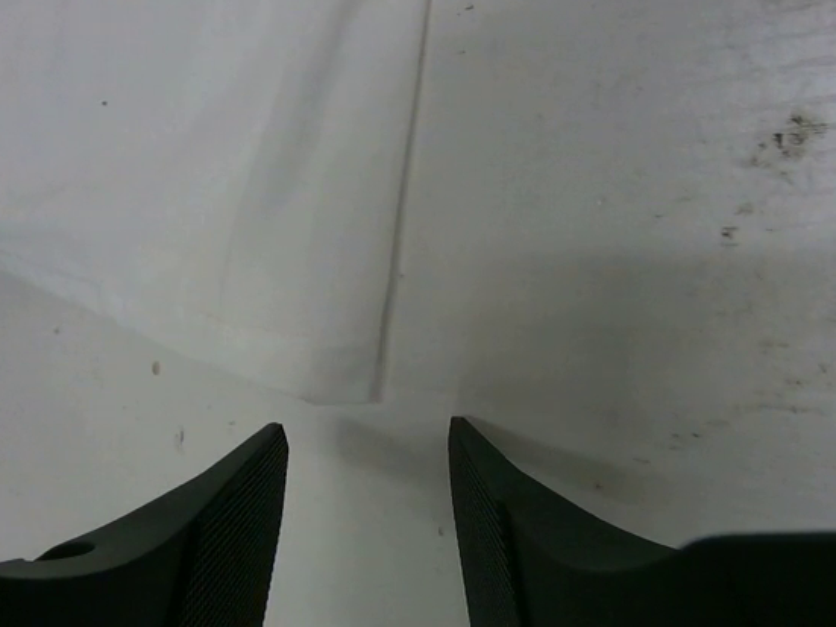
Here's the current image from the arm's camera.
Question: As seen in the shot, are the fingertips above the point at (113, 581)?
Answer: yes

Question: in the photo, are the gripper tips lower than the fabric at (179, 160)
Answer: yes

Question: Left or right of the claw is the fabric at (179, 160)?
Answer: left

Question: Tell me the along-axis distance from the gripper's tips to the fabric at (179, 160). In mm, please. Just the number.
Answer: 91

